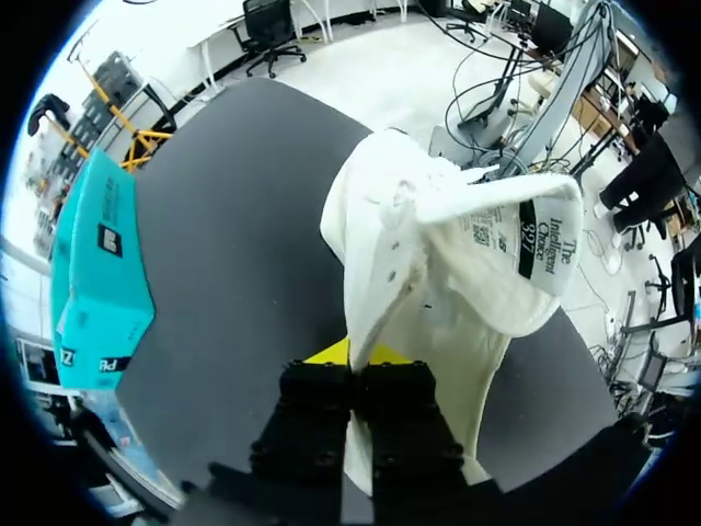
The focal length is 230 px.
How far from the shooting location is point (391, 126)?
1.266m

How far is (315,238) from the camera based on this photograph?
24.7cm

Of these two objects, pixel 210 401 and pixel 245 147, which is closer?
pixel 210 401

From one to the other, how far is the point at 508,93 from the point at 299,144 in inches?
85.92

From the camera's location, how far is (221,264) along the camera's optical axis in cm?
25.1

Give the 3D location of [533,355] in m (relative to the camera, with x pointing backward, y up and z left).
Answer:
(-0.186, -0.111, -0.202)

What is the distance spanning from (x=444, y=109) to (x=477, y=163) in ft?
2.640

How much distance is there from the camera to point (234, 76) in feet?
5.809

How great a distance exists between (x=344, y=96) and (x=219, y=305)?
1709mm

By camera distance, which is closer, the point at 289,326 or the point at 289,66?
the point at 289,326

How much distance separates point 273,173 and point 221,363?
0.816ft

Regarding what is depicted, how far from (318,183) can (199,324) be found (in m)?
0.232

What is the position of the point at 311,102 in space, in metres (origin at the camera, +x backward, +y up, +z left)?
(-0.323, 0.264, 0.075)

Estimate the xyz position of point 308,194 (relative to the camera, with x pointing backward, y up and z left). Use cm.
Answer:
(-26.5, 7.6, 5.6)

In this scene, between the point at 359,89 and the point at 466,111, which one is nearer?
the point at 466,111

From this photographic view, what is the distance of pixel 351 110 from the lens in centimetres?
134.8

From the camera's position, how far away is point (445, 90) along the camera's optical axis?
1.381 metres

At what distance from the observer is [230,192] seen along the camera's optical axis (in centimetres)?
28.0

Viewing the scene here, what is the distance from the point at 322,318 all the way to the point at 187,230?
241 mm

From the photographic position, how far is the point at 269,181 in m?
0.277

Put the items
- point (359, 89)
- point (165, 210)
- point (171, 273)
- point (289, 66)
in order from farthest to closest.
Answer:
point (289, 66) > point (359, 89) > point (165, 210) > point (171, 273)

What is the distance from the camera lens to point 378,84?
1.433 meters

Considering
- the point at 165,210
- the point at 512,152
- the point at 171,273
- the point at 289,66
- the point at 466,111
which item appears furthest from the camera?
the point at 289,66
